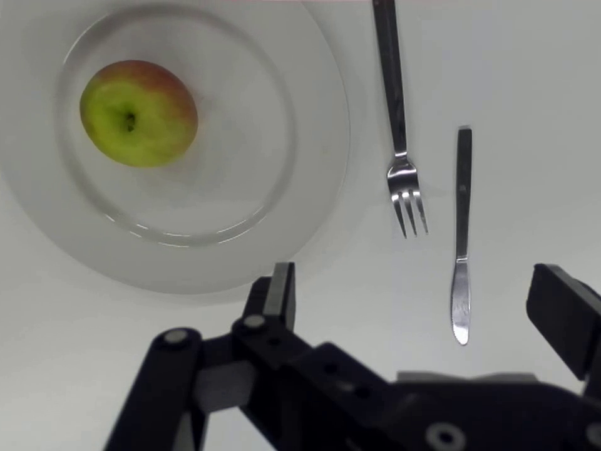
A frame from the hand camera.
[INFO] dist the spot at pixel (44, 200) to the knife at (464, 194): 33.1 cm
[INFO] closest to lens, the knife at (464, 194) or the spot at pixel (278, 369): the spot at pixel (278, 369)
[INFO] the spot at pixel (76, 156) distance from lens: 33.4 cm
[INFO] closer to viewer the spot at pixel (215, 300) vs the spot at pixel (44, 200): the spot at pixel (44, 200)
